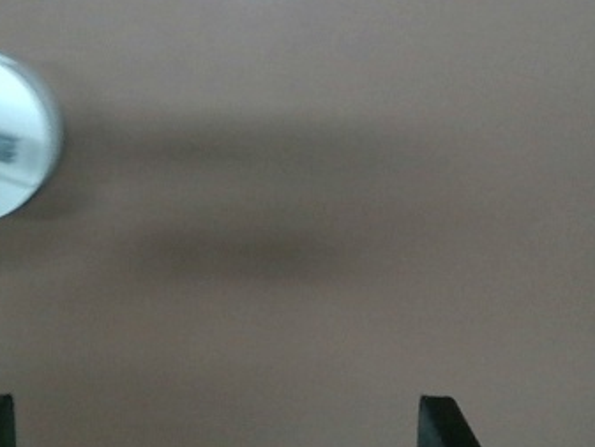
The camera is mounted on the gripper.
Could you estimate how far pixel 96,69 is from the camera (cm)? approx. 46.5 cm
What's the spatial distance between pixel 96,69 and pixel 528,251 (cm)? approx. 35.5 cm
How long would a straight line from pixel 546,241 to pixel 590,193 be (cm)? approx. 5.0 cm
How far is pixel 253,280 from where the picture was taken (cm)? approx. 52.6 cm
